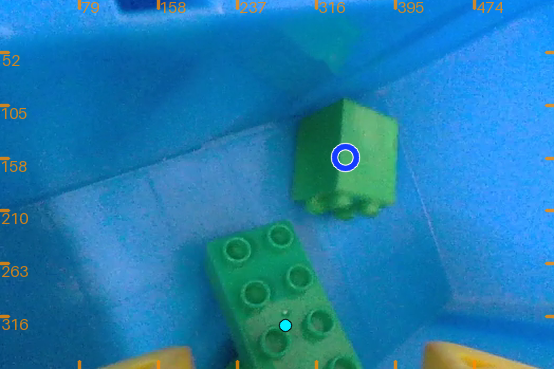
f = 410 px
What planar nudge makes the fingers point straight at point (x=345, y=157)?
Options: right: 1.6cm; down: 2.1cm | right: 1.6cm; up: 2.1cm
right: 1.6cm; up: 2.1cm
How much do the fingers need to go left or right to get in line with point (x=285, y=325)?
left: 0.7cm
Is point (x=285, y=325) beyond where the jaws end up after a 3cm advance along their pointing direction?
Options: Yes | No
Yes
